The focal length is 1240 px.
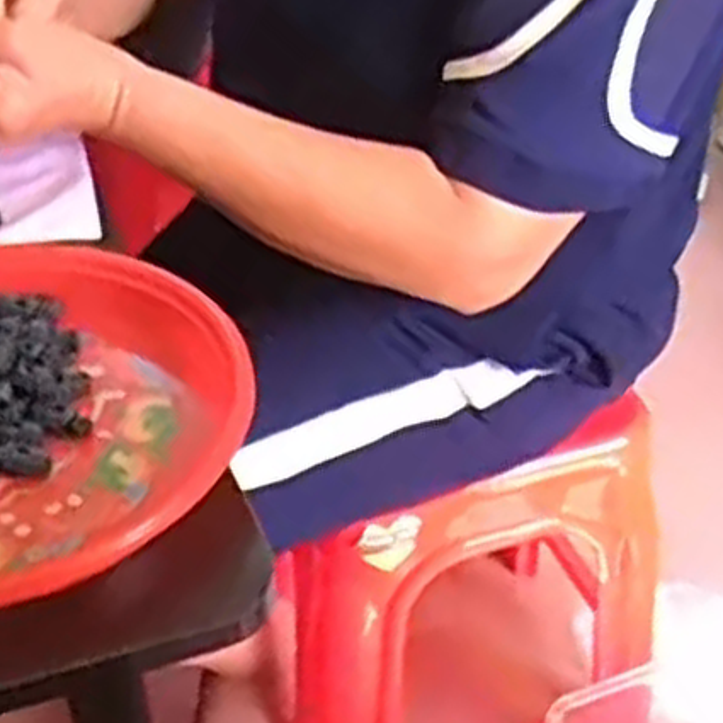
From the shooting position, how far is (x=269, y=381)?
91.4 centimetres

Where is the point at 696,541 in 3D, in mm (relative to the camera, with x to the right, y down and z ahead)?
(597, 323, 2198)

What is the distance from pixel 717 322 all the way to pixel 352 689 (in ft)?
3.577

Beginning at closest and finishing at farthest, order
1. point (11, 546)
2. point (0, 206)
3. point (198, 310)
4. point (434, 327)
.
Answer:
point (11, 546), point (198, 310), point (0, 206), point (434, 327)

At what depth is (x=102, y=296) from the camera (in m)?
0.629

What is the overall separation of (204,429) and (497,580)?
109.6cm

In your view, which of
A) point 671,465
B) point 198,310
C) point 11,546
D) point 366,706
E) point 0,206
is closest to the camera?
point 11,546

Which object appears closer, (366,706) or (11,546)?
(11,546)

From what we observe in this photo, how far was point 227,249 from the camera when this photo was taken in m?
0.877

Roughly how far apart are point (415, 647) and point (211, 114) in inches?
33.33

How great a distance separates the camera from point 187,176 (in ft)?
2.488

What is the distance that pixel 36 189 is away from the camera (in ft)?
2.443

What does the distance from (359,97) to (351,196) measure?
9.48 inches

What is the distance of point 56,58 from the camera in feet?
2.369

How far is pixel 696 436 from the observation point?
2.128m

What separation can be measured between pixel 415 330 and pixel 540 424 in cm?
12.4

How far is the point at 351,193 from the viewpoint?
0.732 meters

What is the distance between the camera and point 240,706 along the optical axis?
116.6 cm

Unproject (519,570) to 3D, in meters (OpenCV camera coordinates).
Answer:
(0.203, 0.269, 1.575)

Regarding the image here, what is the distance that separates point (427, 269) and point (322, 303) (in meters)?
0.146

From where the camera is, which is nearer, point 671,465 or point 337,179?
point 337,179

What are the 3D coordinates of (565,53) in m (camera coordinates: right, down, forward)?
(0.115, -0.172, 0.727)

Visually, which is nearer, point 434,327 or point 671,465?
point 434,327
